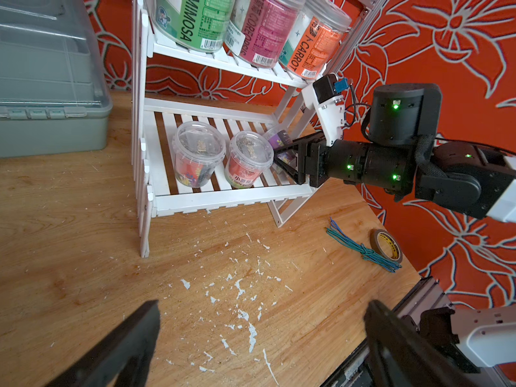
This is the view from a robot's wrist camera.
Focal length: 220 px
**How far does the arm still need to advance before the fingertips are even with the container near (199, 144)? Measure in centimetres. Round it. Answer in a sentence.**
For the fingertips to be even with the container near (199, 144), the arm must advance 22 centimetres.

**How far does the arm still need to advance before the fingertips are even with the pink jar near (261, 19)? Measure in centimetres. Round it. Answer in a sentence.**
For the fingertips to be even with the pink jar near (261, 19), the arm must advance 25 centimetres.

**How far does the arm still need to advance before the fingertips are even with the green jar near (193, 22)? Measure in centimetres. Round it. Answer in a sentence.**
For the fingertips to be even with the green jar near (193, 22), the arm must advance 21 centimetres.

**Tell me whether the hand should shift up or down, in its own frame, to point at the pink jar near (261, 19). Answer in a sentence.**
In the gripper's own frame, the vertical direction toward the pink jar near (261, 19) is up.

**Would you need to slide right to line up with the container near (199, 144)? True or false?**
false

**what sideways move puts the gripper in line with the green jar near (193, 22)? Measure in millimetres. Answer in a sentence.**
The side offset from the fingertips to the green jar near (193, 22) works out to 69 millimetres to the left.

